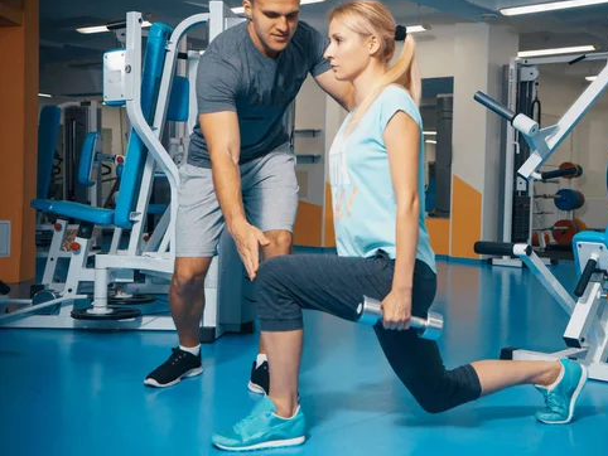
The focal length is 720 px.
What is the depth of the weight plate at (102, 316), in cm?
352.7
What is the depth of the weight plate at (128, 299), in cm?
433.2
